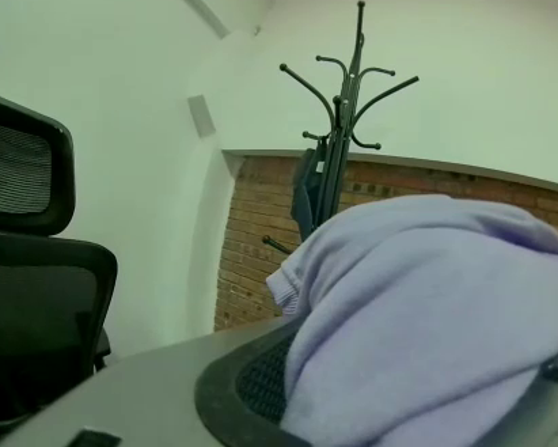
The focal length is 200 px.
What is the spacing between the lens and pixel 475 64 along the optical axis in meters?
0.48

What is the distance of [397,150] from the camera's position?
0.66 metres

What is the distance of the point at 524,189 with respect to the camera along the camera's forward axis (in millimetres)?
459

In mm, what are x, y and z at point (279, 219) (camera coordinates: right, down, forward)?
(-1, -20, 1053)

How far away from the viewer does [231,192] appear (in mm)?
1238

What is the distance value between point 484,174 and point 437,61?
0.56m

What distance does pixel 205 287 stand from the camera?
116.6 centimetres

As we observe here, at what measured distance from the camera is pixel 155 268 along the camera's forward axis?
1.05 metres

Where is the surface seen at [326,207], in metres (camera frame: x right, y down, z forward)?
(0.113, -0.039, 0.482)

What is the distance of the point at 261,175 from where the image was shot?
1.14 meters

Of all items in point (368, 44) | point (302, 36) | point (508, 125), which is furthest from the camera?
point (302, 36)

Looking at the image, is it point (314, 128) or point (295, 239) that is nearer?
point (314, 128)

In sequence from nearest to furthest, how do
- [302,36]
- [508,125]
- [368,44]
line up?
[508,125] → [368,44] → [302,36]

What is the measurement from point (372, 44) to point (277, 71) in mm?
533

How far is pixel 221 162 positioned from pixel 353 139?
836 millimetres

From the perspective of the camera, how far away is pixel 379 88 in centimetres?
71.1

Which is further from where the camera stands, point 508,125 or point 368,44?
point 368,44

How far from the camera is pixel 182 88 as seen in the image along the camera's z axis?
3.179 ft

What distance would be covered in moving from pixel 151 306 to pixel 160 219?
18.01 inches

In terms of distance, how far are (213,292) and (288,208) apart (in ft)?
2.22

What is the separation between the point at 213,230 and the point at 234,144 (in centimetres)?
47.8

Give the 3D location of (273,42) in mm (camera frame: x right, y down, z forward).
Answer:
(-101, -1142, 1073)

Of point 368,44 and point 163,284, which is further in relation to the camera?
point 163,284
